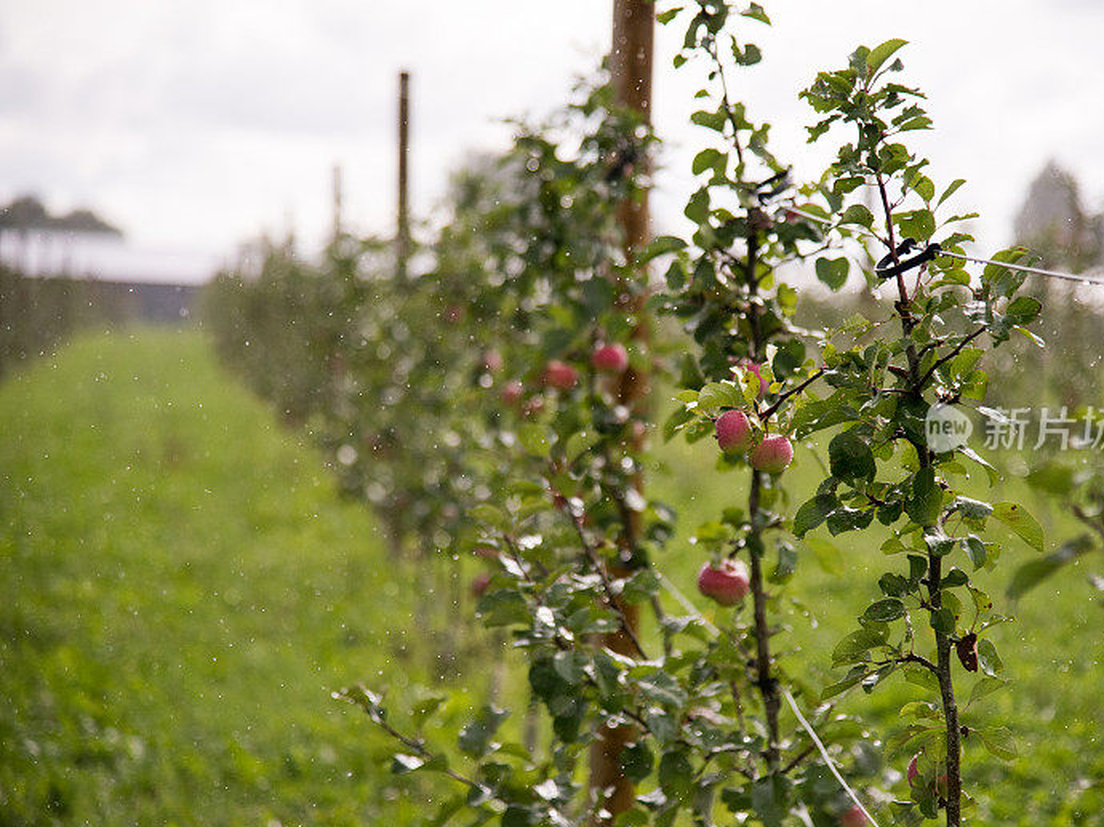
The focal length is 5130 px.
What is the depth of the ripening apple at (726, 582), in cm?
776.8
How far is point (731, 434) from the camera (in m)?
7.59
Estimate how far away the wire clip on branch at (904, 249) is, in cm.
750.9
